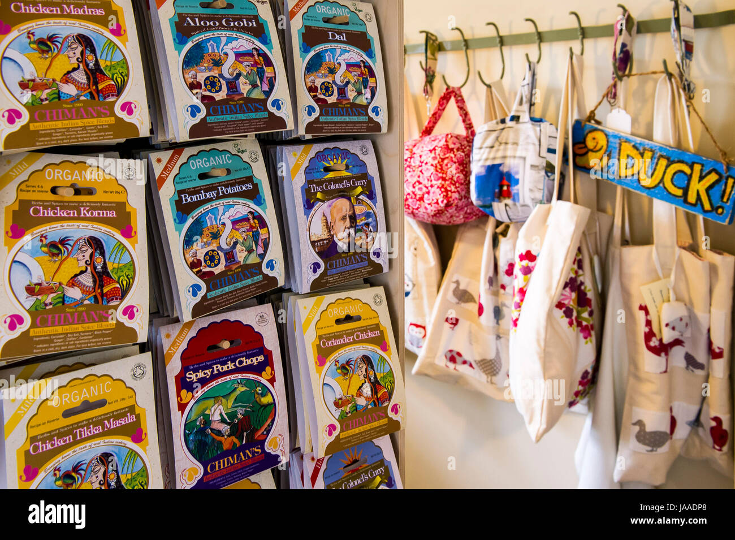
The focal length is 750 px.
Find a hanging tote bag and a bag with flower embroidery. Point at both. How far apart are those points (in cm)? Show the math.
Hanging tote bag: at (664, 331), depth ≈ 115.9 cm
Bag with flower embroidery: at (553, 305), depth ≈ 115.4 cm
Gap in the image plane ≈ 17.8 cm
Depth gap = 115.9 − 115.4 = 0.5 cm
Total distance = √(gap in the image plane² + depth gap²) = √(17.8² + 0.5²) = 17.8 cm
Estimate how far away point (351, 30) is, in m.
0.926
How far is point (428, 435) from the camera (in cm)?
166.6
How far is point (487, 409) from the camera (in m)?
1.552
